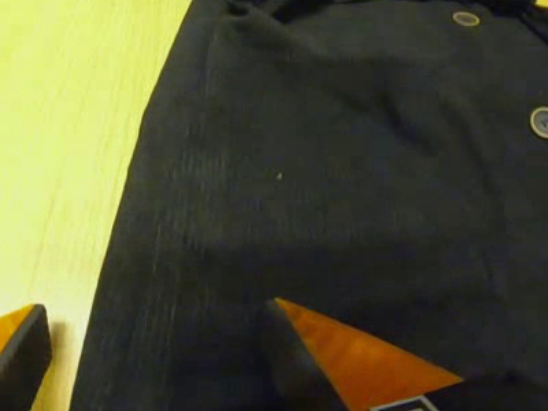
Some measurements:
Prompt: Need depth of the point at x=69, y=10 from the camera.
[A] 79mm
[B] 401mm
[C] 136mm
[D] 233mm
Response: D

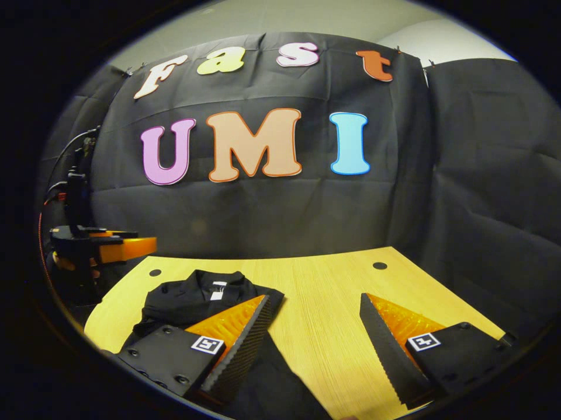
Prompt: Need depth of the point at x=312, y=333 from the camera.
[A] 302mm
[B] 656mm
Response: A

